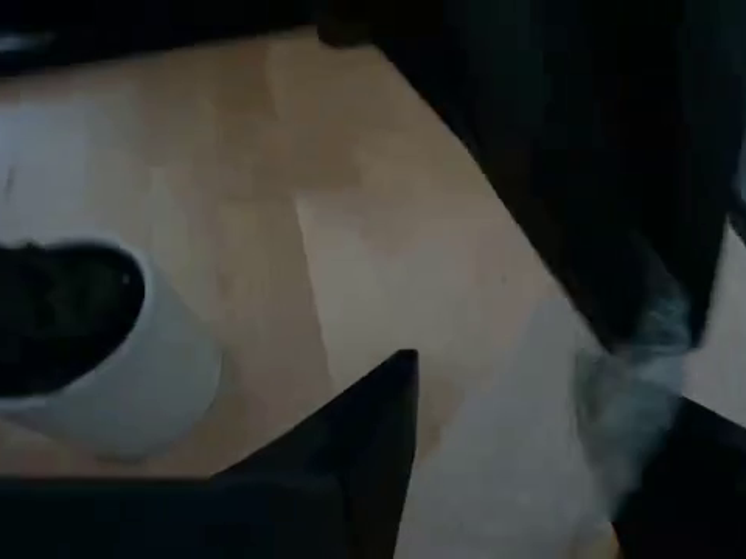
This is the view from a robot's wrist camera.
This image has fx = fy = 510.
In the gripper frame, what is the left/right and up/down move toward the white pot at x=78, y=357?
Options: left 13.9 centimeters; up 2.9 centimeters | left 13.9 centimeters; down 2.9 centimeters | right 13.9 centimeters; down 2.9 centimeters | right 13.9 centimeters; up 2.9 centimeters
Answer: left 13.9 centimeters; down 2.9 centimeters
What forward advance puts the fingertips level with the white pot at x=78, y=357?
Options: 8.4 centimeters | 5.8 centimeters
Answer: 5.8 centimeters
